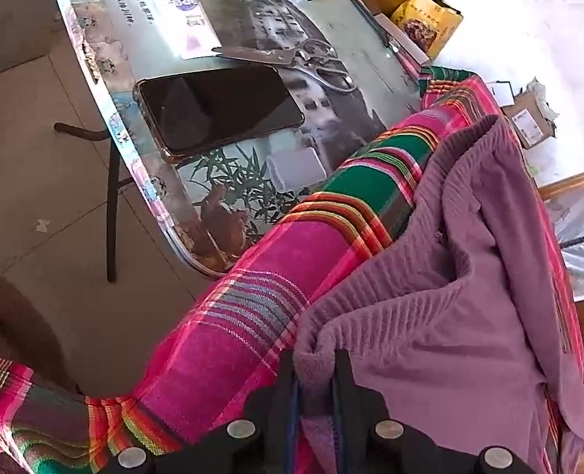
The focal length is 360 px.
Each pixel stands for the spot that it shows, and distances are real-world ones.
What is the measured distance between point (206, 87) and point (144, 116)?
6.9cm

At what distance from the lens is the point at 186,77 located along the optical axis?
27.8 cm

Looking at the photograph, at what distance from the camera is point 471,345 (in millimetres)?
191

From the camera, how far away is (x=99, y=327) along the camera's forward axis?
2.287ft

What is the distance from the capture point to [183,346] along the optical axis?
4.54 inches

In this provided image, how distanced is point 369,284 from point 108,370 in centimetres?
73.8

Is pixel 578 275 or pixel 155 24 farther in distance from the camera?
pixel 578 275

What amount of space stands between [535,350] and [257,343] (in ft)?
0.951

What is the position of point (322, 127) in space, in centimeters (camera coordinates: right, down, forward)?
(3.3, -12.3, 38.1)

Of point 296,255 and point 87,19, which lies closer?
point 296,255

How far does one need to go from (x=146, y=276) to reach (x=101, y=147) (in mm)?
369

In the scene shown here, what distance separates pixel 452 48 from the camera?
119.8 centimetres

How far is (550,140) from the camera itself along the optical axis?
3.703 feet

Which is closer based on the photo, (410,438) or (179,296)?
(410,438)

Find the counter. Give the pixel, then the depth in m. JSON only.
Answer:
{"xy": [99, 52], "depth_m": 0.235}

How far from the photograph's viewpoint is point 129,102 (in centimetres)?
24.3

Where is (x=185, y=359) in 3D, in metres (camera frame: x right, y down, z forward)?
(-0.036, 0.041, 0.111)

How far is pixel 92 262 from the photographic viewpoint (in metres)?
0.732
